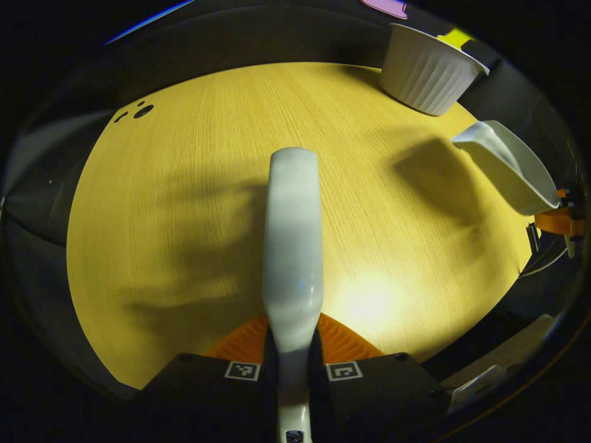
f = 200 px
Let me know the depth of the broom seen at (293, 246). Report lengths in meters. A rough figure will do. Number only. 0.10
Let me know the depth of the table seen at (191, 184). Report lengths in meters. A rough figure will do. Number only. 0.20
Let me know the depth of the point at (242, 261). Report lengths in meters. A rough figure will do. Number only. 0.17
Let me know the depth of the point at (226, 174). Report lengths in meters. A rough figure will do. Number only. 0.20
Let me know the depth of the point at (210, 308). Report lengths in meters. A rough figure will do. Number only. 0.16
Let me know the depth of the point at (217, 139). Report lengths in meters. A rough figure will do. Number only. 0.22
